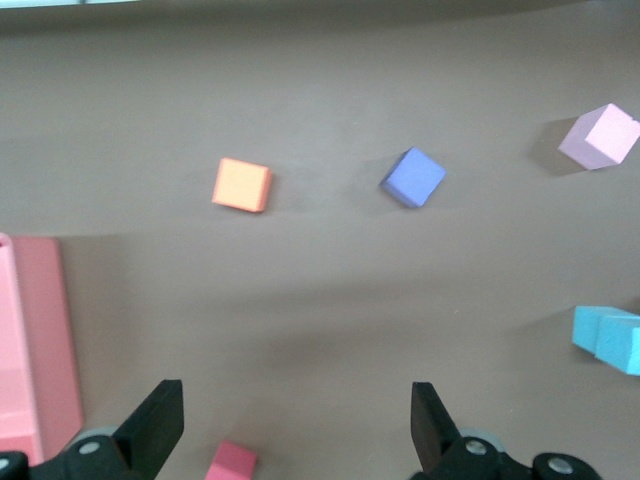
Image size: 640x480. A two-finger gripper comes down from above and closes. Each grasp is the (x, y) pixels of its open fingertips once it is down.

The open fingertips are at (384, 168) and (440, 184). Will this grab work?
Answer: Yes

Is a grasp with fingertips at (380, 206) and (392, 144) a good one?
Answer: No

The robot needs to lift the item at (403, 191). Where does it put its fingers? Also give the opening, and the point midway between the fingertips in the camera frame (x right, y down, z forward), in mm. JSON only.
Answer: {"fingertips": [[388, 161], [433, 195]], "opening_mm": 80, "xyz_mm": [124, -93, 547]}

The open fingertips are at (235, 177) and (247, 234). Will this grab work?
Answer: No

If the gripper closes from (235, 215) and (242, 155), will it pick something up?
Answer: Yes

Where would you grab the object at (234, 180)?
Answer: [[216, 180], [272, 193]]

